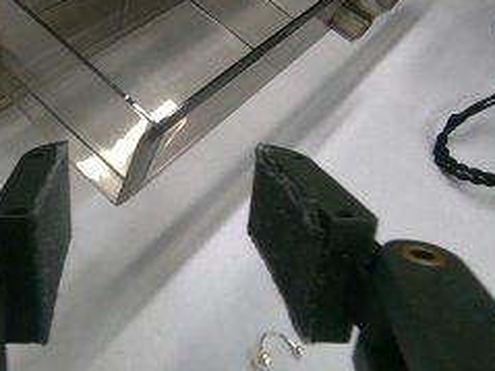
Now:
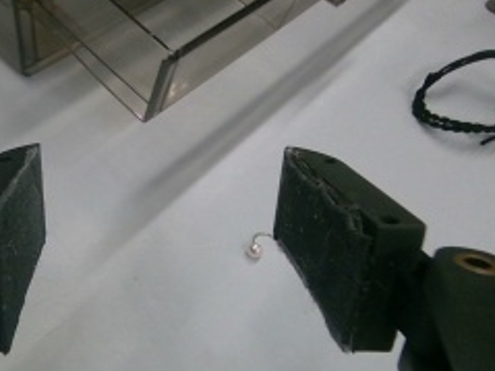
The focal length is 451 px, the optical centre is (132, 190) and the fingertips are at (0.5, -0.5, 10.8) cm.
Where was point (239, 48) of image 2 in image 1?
[238, 100]
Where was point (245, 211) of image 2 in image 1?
[248, 302]
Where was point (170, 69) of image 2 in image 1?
[152, 145]
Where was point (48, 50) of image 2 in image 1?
out of view
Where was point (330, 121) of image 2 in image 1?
[342, 174]
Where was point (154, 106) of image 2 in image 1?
[130, 187]
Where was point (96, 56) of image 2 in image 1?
[46, 107]
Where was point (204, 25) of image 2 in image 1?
[192, 70]
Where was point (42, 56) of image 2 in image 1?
out of view
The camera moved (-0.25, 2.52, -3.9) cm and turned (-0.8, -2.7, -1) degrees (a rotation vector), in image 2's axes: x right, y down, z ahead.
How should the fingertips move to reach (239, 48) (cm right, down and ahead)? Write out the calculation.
In image 1: (238, 100)
Lens distortion: small
Without the rotation = (238, 100) rotated by (0.8, 2.7, 1) degrees = (263, 94)
Disparity in y = 94 - 48 = 46 px
Pixels from centre = 94 - 190 = -96 px
Depth = (focal length · move down - pixels from centre · move ahead) / disparity = (451 · 2.52 - (-96) · (-3.9)) / 46 = (1136.52 - 374.4) / 46 = 762.12 / 46 = 16.6 cm
Right of the camera = (x - centre x) · depth / focal length = (239 - 132) · 16.6 / 451 = 3.9 cm
Down from the camera = (y - centre y) · depth / focal length = (48 - 190) · 16.6 / 451 = -5.2 cm
Offset = (right, down, depth) - fingertips = (3.9, -5.2, 16.6) - (0.5, -0.5, 10.8) = (3.4, -4.7, 5.8) cm
Would the fingertips close on that exact spot? no
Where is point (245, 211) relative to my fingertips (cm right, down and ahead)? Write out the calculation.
In image 1: (248, 302)
Lens distortion: small
Without the rotation = (248, 302) rotated by (0.8, 2.7, 1) degrees = (269, 299)
Disparity in y = 299 - 211 = 88 px
Pixels from centre = 299 - 190 = 109 px
Depth = (focal length · move down - pixels from centre · move ahead) / disparity = (451 · 2.52 - 109 · (-3.9)) / 88 = (1136.52 - (-425.1)) / 88 = 1561.62 / 88 = 17.7 cm
Right of the camera = (x - centre x) · depth / focal length = (245 - 132) · 17.7 / 451 = 4.4 cm
Down from the camera = (y - centre y) · depth / focal length = (211 - 190) · 17.7 / 451 = 0.8 cm
Offset = (right, down, depth) - fingertips = (4.4, 0.8, 17.7) - (0.5, -0.5, 10.8) = (3.9, 1.3, 6.9) cm
Would the fingertips close on that exact spot? no
